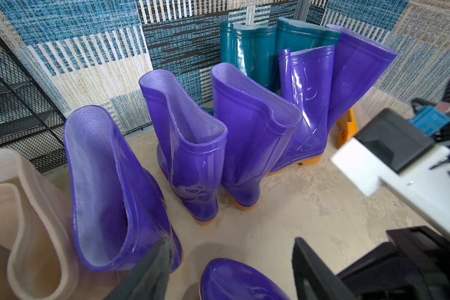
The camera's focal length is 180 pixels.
Sorting the slim purple boot at (306, 66) and the tall purple boot at (191, 133) by pixel x in descending order, which comes first, the tall purple boot at (191, 133) or the slim purple boot at (306, 66)?
(a) the slim purple boot (b) the tall purple boot
a
If the gripper moves left in the camera's view, relative to the slim purple boot at (306, 66) is it heading toward it or away from it?
(a) toward it (b) away from it
b
Which is safer from a crop that removes the top part of the photo, the slim purple boot at (306, 66) or the tall purple boot at (191, 133)?
(a) the tall purple boot (b) the slim purple boot
a
From the wrist camera's view, if the gripper slides left, is it moving away from or toward the tall purple boot at (191, 133)?
(a) toward (b) away from
a
